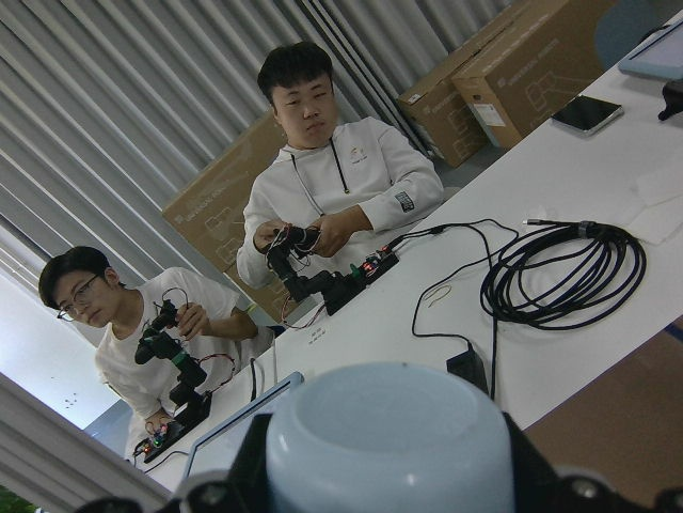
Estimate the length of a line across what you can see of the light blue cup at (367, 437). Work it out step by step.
Real span ~ 5.9 cm
Edges: (267, 437), (508, 437)
Span in pixels = 508 - 267 = 241 px
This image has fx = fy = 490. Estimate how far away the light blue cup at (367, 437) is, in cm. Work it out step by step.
Distance from the camera = focal length * real span / span in pixels = 490 * 5.9 / 241 = 12.0 cm
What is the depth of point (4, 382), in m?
0.38
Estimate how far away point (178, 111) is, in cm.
293.1
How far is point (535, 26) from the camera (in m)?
2.40
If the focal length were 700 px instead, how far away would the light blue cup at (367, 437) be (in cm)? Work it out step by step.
Distance from the camera = focal length * real span / span in pixels = 700 * 5.9 / 241 = 17.1 cm
